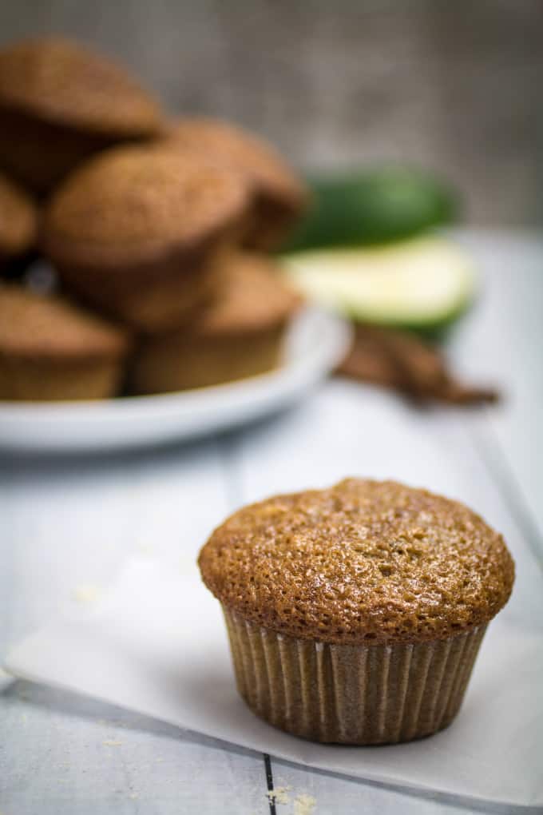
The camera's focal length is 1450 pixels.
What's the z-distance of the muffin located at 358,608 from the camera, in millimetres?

311 millimetres

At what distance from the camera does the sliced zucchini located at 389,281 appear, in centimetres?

66.6 centimetres

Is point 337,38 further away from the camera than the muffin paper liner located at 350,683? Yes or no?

Yes

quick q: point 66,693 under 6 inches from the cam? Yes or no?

No

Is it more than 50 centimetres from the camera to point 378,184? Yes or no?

Yes

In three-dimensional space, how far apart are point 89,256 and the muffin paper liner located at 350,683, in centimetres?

19.9 centimetres

